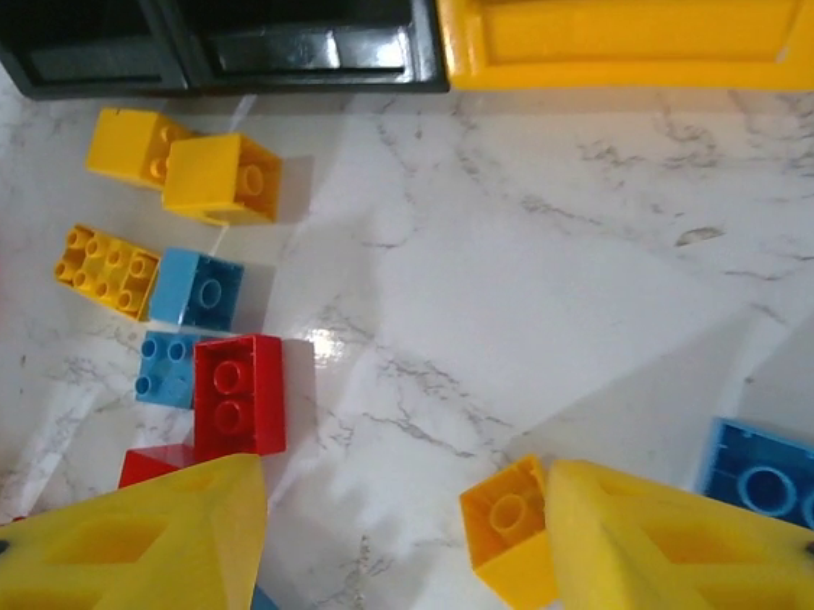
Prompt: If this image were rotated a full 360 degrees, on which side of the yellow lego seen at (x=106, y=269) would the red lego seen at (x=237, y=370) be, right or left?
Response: Right

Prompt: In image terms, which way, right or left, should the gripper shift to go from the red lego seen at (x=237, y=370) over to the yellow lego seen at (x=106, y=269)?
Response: Left

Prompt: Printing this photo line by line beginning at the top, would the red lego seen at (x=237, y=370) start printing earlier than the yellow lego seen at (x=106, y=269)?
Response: No

